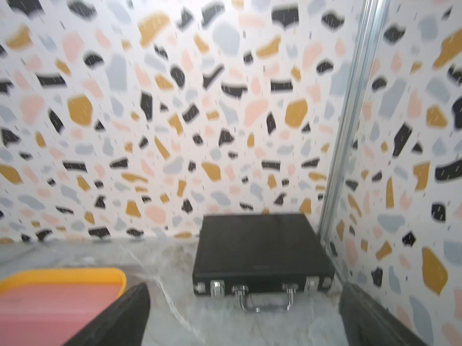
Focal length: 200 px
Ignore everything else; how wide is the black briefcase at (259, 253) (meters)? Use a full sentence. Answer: The black briefcase at (259, 253) has a width of 0.285 m.
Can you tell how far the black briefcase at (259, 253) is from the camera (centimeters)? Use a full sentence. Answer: From the viewpoint of this photo, the black briefcase at (259, 253) is 44.1 cm away.
